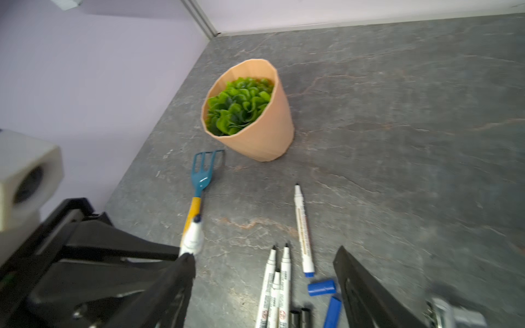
(1) Starting a slow upward pan at the bottom of the picture, which would a viewer see before the other: the green plant or the yellow handle?
Solution: The yellow handle
(2) Pulling a blind down over this picture from the top, which disappears first: the yellow handle or the green plant?
Solution: The green plant
